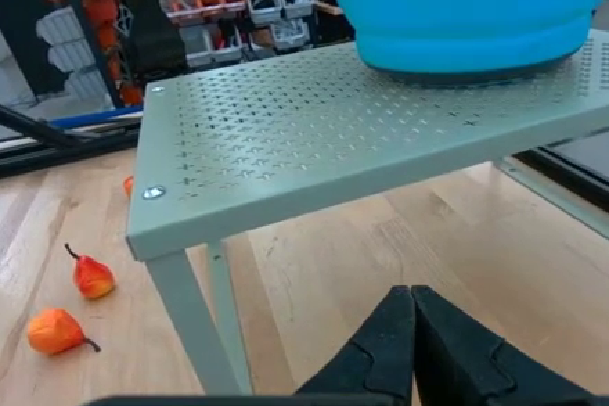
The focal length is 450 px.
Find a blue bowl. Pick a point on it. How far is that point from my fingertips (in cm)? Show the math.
Where the fingertips would meet: pixel (407, 303), depth ≈ 10.9 cm
Blue bowl: pixel (440, 24), depth ≈ 22.0 cm
Forward = object depth - fingertip depth = 22.0 - 10.9 = 11.1 cm
Right of the fingertips ≈ 2.7 cm
Down from the fingertips ≈ -11.9 cm
Straight-line distance = √(forward² + right² + down²) = √(11.1² + 2.7² + (-11.9)²) = 16.5 cm
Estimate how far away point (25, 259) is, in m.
0.439
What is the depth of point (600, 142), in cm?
243.8
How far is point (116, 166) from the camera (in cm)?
60.6
